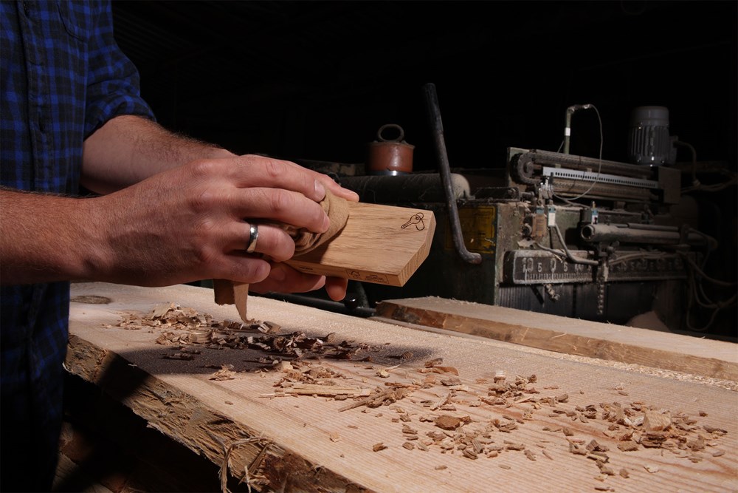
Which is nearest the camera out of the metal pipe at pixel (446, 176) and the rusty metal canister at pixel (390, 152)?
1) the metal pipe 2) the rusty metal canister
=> 1) the metal pipe
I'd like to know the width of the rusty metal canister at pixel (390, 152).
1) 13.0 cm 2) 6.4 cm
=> 1) 13.0 cm
